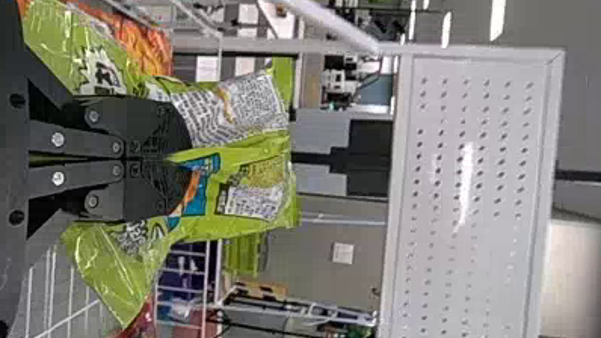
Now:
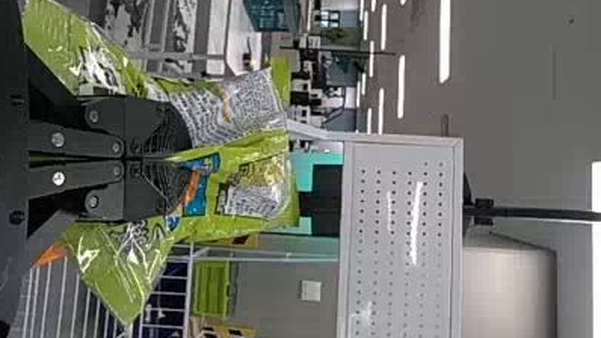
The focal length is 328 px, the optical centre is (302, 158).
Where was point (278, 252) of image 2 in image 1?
[309, 213]
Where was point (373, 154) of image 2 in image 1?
[439, 72]
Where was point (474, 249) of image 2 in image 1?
hidden
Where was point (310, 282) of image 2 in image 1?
[342, 245]
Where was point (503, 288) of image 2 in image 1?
[553, 262]
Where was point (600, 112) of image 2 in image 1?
out of view
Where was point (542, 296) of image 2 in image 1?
[599, 273]
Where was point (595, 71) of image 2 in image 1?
out of view
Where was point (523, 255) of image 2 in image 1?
[579, 228]
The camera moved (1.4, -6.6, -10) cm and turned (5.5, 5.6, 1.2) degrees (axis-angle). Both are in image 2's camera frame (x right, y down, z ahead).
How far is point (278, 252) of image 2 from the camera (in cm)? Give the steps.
Same point in image 1: (309, 213)
Lens distortion: small
Corrected for the turn = (309, 213) rotated by (-5.5, -5.6, -1.2) degrees = (278, 246)
Shift in y = 246 - 252 = -6 px, too small to triangulate
Depth by eye ~ 213.2 cm
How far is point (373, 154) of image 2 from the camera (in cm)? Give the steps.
Same point in image 1: (439, 72)
Lens distortion: small
Corrected for the turn = (439, 72) rotated by (-5.5, -5.6, -1.2) degrees = (399, 105)
Shift in y = 105 - 154 = -49 px
Pixels from centre = 105 - 158 = -53 px
Depth = (focal length * move down - pixels from centre * move ahead) / shift = (328 * (-6.6) - (-53) * (-10)) / (-49) = (-2164.8 - 530) / (-49) = -2694.8 / (-49) = 55.0 cm
